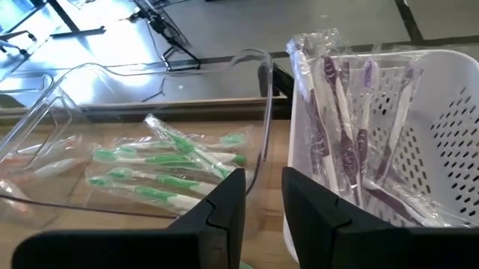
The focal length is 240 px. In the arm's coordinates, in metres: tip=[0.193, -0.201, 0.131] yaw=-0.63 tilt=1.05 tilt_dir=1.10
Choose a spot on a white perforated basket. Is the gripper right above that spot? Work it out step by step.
White perforated basket: pixel (436, 153)
Spot straight below the gripper: (297, 250)
Error right in the image ≈ 0.148 m
Error up in the image ≈ 0.081 m
Image right, in the arm's axes = (cos(yaw), sin(yaw)) = (cos(-0.63), sin(-0.63)) = (0.808, -0.589)
Image up, in the arm's axes = (-sin(yaw), cos(yaw)) = (0.589, 0.808)
Move = error right × image right + error up × image up = 0.148 × (0.808, -0.589) + 0.081 × (0.589, 0.808) = (0.167, -0.022) m
Target = tip + move = (0.193, -0.201) + (0.167, -0.022) = (0.360, -0.223) m
Distance to move = √(0.167² + (-0.022)²) = 0.168 m
Lined up (within 0.02 m)? 0.168 ≥ 0.02, so no
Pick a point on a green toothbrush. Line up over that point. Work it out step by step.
Green toothbrush: pixel (120, 172)
Spot straight below the gripper: (297, 250)
Error right in the image ≈ -0.199 m
Error up in the image ≈ 0.091 m
Image right, in the arm's axes = (cos(yaw), sin(yaw)) = (cos(-0.63), sin(-0.63)) = (0.808, -0.589)
Image up, in the arm's axes = (-sin(yaw), cos(yaw)) = (0.589, 0.808)
Move = error right × image right + error up × image up = -0.199 × (0.808, -0.589) + 0.091 × (0.589, 0.808) = (-0.107, 0.191) m
Target = tip + move = (0.193, -0.201) + (-0.107, 0.191) = (0.086, -0.010) m
Distance to move = √((-0.107)² + 0.191²) = 0.219 m
Lined up before moving (within 0.02 m)? 0.219 ≥ 0.02, so no
